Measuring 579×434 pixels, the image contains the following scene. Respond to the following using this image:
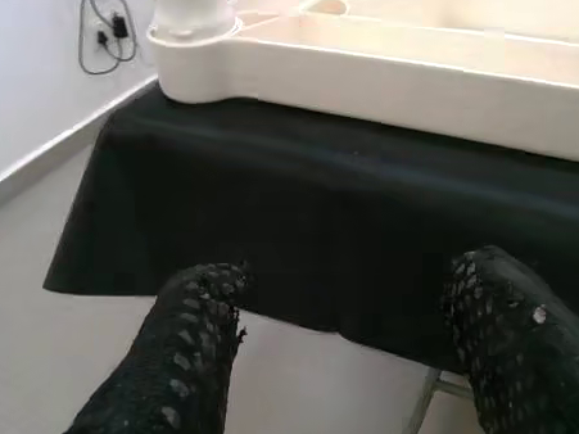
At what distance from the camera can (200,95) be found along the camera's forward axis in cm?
27.7

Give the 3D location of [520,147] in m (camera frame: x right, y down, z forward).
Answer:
(0.099, -0.030, 0.222)

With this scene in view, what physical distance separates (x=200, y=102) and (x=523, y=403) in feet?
0.80

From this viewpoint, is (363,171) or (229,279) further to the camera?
(363,171)

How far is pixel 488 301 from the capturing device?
0.265 feet

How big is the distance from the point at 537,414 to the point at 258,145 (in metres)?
0.20

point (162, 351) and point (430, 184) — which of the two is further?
point (430, 184)

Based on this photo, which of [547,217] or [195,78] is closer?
[547,217]

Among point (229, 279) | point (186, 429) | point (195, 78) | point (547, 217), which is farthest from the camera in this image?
point (195, 78)

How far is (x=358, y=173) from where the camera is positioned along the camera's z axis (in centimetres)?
22.5

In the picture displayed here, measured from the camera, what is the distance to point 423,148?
234 millimetres

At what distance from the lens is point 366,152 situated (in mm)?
234

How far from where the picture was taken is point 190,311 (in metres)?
0.08

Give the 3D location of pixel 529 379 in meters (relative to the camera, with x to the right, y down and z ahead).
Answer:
(0.031, 0.021, 0.066)

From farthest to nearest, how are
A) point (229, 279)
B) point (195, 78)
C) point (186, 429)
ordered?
point (195, 78)
point (229, 279)
point (186, 429)

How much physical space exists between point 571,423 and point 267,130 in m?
0.21

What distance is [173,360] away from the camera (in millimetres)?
66

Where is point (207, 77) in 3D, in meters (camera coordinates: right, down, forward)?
(-0.042, -0.071, 0.269)

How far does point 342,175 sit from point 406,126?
1.63 inches

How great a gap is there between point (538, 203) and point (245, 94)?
0.490 feet

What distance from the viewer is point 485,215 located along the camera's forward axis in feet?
0.67

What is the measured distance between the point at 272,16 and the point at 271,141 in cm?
8.7

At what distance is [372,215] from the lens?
8.87 inches
